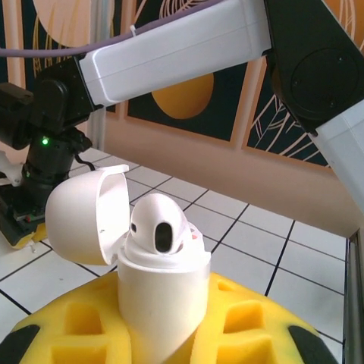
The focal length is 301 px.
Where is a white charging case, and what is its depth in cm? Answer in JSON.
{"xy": [162, 296], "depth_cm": 5.8}
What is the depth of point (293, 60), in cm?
24.2
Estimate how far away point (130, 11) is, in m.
0.76
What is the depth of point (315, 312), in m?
0.41
